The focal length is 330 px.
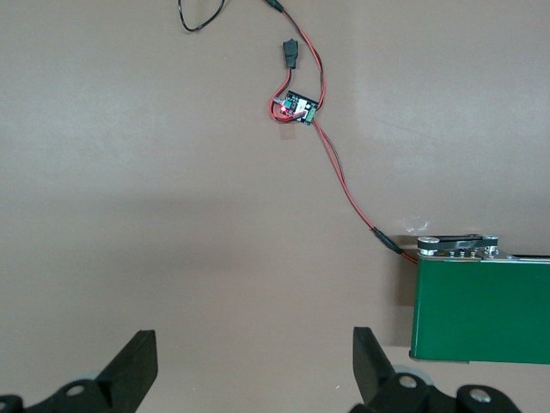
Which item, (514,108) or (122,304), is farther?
(122,304)

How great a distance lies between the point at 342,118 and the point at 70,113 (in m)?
0.420

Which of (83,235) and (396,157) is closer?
(396,157)

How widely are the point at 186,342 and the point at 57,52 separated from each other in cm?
50.4

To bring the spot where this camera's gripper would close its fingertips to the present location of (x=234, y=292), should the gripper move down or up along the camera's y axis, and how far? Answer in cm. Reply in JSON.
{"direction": "down", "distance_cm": 7.3}

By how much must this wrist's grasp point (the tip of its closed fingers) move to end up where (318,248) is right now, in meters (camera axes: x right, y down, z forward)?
(0.075, -0.002, 0.367)

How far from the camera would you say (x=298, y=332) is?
556mm

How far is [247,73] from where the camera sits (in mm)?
493

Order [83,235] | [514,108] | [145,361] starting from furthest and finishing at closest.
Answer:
[83,235]
[514,108]
[145,361]

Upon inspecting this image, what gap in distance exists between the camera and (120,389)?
0.117 meters

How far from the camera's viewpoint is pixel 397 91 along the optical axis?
0.487 metres

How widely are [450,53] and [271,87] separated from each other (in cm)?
26.3

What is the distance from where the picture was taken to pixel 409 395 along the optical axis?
98 millimetres

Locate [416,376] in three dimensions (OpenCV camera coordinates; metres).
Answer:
(0.045, 0.054, 0.107)

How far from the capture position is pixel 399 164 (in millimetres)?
504

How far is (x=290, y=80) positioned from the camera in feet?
1.608

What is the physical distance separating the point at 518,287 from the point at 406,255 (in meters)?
0.149

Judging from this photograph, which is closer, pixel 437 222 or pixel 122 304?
pixel 437 222

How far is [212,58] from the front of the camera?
1.613 feet

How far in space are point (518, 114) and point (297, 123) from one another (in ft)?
1.060

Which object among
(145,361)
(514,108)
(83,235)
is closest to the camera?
(145,361)

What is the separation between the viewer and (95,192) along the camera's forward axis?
53.4cm

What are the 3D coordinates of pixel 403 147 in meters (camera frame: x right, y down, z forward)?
(0.189, -0.094, 0.499)

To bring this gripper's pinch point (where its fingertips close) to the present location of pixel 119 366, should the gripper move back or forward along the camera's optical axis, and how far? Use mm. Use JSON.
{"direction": "back", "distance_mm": 46}

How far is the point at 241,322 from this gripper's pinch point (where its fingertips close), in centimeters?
41.6

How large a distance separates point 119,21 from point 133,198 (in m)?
0.263

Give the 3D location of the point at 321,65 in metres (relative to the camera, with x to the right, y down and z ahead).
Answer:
(0.065, -0.211, 0.486)
